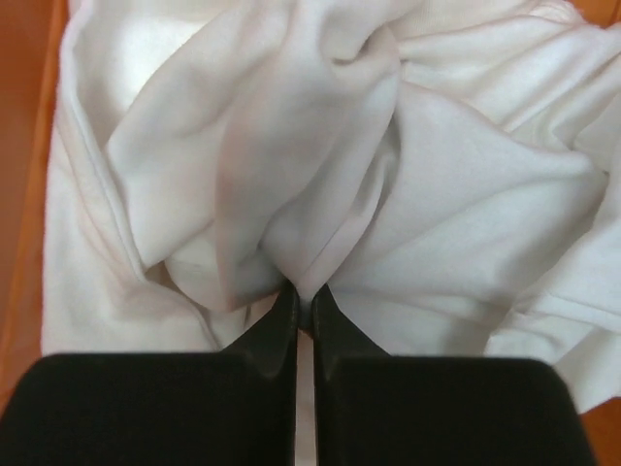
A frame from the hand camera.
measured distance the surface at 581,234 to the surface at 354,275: 8 centimetres.
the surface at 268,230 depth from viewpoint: 13 centimetres.
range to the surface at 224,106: 11 centimetres.
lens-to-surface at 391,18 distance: 12 centimetres.
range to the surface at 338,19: 10 centimetres.
